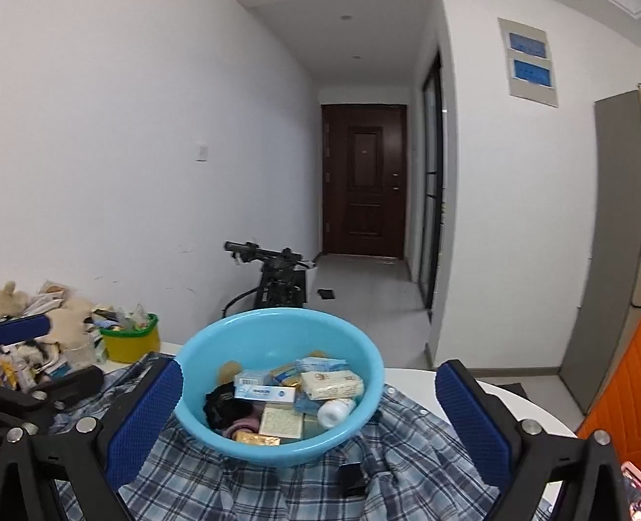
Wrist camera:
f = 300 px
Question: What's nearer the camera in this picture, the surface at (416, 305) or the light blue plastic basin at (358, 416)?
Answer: light blue plastic basin at (358, 416)

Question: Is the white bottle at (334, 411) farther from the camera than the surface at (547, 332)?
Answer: No.

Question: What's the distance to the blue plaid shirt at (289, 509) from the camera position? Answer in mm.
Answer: 278

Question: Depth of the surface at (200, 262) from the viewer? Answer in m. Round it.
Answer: 1.45

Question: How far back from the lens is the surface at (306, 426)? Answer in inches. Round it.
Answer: 15

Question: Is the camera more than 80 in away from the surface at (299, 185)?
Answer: Yes.

